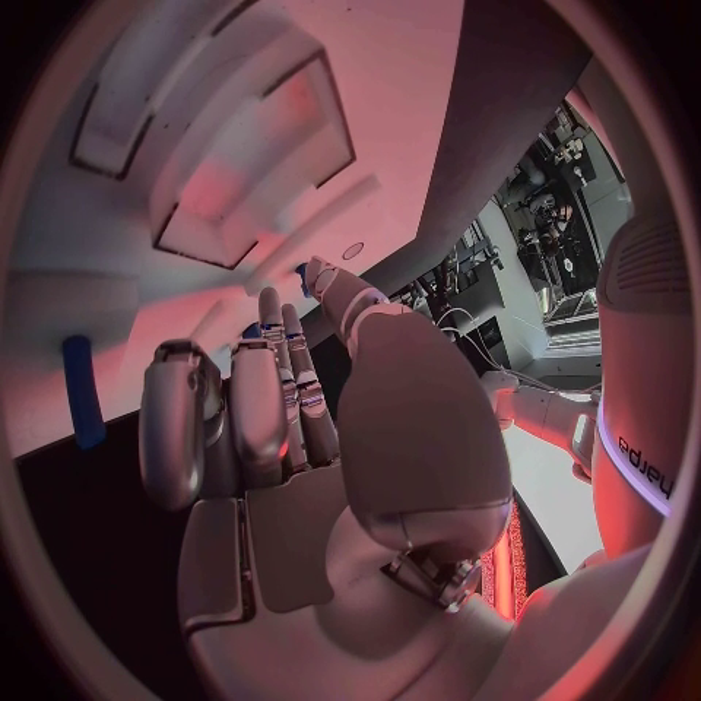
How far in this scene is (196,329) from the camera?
0.439 feet

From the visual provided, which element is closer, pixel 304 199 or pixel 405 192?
pixel 304 199

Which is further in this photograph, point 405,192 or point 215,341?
point 215,341

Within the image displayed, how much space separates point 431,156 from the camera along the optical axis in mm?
103

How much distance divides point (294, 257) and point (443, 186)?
0.15 meters

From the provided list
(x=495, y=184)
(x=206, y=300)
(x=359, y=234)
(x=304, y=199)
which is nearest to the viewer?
(x=304, y=199)

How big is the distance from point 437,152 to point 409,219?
0.08m

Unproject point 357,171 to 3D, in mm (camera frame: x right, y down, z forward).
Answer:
(7, -78, 90)

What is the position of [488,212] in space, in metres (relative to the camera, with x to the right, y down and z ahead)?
(2.095, -1.611, 2.148)

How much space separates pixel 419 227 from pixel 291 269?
0.18 metres

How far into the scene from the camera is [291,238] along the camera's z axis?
0.11m

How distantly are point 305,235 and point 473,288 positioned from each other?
1.59 m

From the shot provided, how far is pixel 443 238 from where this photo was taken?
34.2 cm

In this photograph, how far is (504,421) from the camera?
383 millimetres

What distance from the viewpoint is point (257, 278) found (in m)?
0.13

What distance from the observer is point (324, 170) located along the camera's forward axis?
0.06 m

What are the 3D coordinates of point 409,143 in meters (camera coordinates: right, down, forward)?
(0.037, -0.094, 0.085)

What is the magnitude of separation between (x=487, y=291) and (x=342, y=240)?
5.182ft

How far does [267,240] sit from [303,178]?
2.07 inches

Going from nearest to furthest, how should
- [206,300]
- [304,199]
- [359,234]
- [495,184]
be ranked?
[304,199]
[206,300]
[359,234]
[495,184]

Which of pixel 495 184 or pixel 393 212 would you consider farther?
pixel 495 184

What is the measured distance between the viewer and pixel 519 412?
35.9 cm

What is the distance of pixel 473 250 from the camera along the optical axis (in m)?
1.18
